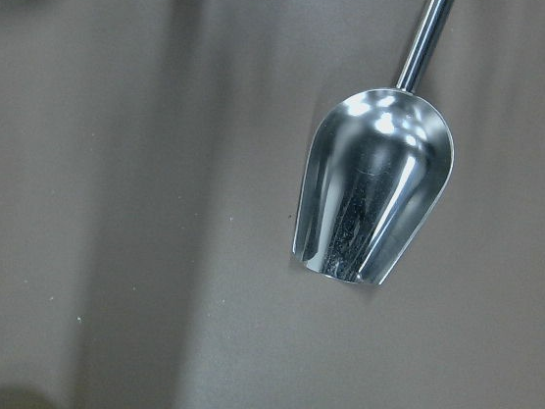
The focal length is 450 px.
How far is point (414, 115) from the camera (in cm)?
30.9
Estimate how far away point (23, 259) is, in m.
0.35
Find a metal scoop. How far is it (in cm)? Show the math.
Position in the image: (378, 166)
Endpoints: (358, 94), (452, 153)
Span in pixels = sqrt((452 - 358)^2 + (153 - 94)^2) = 111 px
Real span ≈ 7.6 cm
Distance = focal length * real span / span in pixels = 450 * 7.6 / 111 = 30.8 cm
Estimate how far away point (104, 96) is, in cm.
35.3
